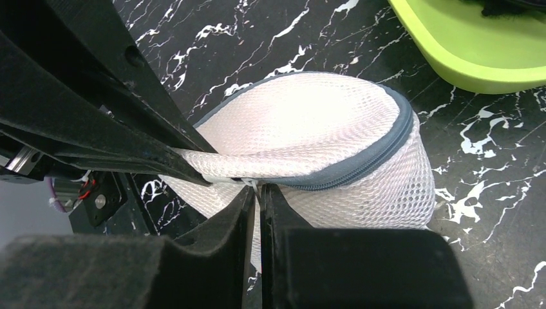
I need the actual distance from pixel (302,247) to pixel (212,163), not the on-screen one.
about 0.109 m
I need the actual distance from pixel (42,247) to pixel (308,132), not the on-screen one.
about 0.142 m
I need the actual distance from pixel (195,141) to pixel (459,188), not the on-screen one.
about 0.210 m
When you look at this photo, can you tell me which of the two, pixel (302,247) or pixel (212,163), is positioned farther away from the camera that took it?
pixel (212,163)
